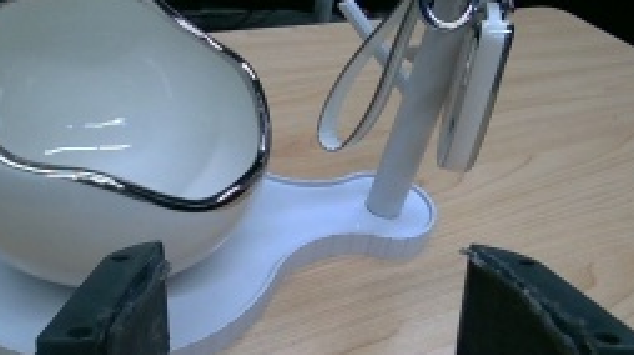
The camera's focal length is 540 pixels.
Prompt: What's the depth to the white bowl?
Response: about 26 cm

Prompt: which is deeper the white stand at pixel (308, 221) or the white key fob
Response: the white stand

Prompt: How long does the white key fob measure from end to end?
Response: about 6 cm

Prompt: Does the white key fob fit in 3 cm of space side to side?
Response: yes

